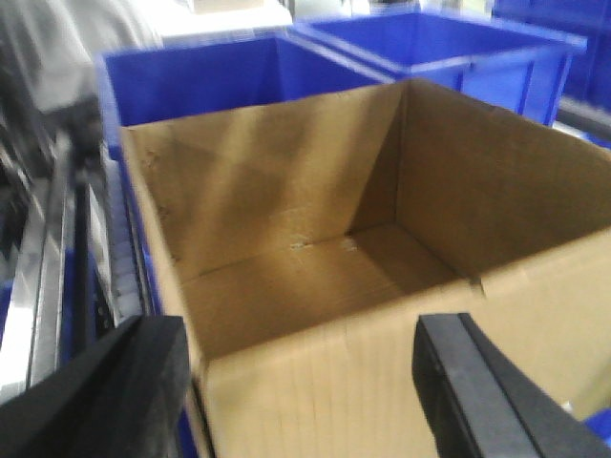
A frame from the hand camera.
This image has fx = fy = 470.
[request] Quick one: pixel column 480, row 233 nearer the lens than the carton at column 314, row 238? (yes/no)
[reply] Yes.
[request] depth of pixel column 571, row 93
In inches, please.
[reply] ~36.1 in.
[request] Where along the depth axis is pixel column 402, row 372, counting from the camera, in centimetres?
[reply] ~24.3 cm.
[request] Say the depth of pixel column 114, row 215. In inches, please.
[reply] ~19.7 in.
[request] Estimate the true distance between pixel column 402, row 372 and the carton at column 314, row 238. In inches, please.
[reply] ~14.4 in.
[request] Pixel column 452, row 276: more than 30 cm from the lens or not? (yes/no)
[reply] Yes.
